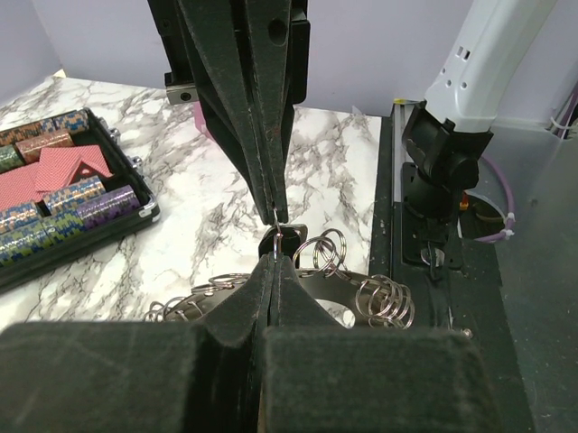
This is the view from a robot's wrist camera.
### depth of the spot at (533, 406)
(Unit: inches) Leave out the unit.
12.4

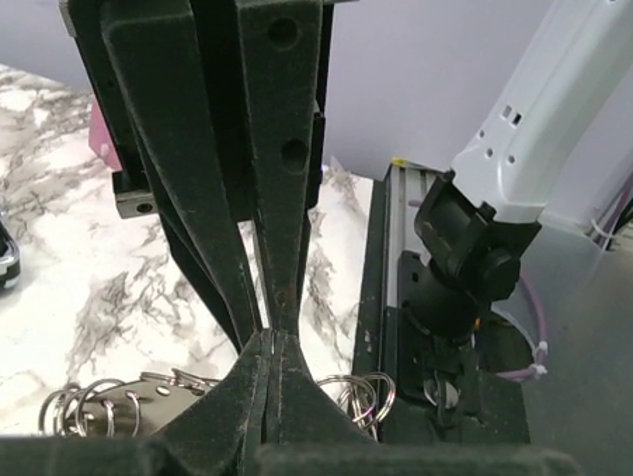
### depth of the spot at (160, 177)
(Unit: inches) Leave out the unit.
5.8

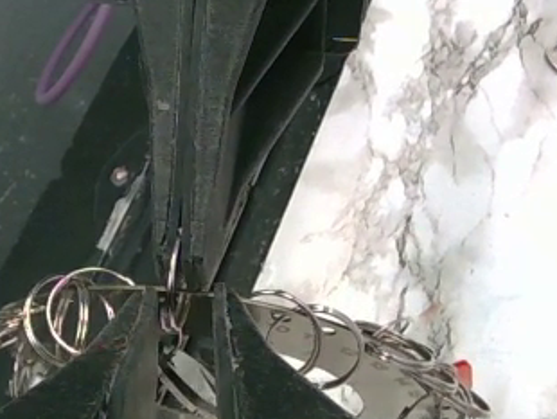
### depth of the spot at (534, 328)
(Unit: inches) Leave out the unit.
13.4

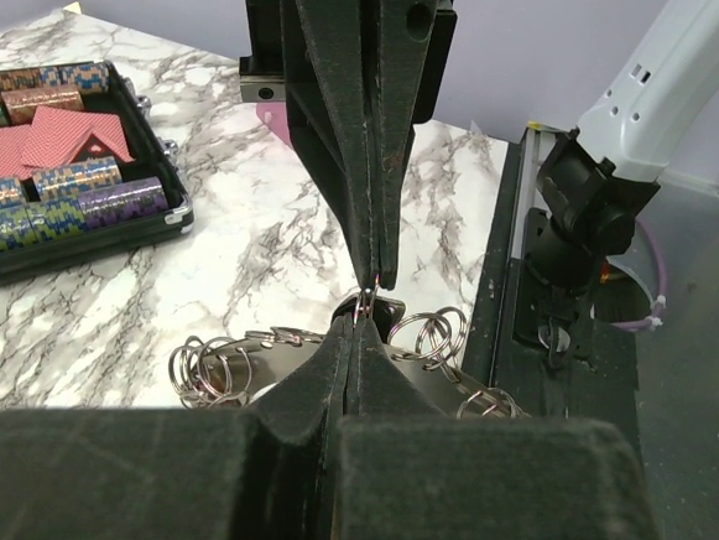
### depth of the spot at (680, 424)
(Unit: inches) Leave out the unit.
15.3

